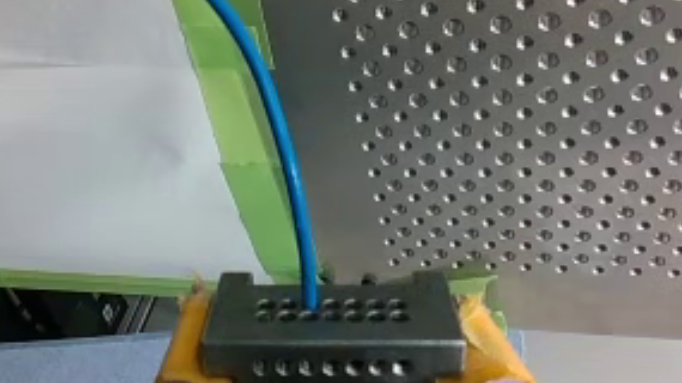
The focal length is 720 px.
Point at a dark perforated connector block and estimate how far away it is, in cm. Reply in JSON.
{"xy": [367, 348], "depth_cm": 11.1}
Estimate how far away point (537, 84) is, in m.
0.334
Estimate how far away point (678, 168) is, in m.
0.354
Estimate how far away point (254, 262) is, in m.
0.492
